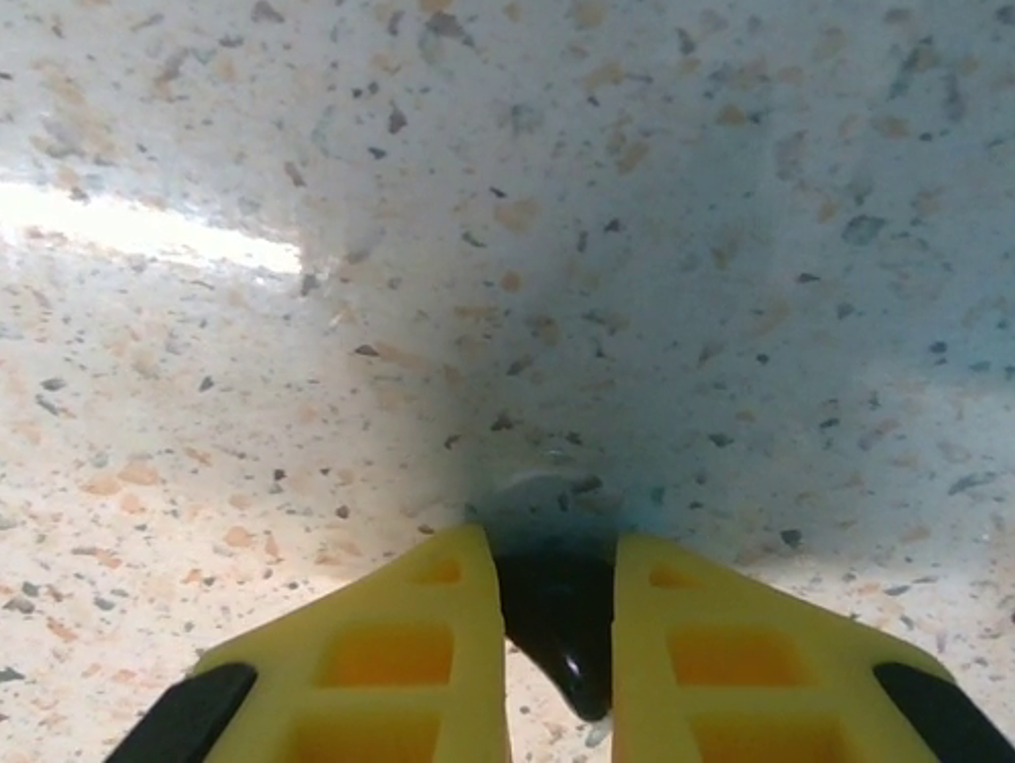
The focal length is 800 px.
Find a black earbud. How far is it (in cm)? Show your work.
Location: (567, 623)
Edge pixels: (554, 539), (554, 686)
Apparent span = 686 - 539 = 147 px
Actual span ≈ 1.7 cm
Depth = focal length · actual span / apparent span = 800 · 1.7 / 147 = 9.3 cm
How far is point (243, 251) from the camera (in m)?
0.076
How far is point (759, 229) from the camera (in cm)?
7.6
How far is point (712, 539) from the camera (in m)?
0.094
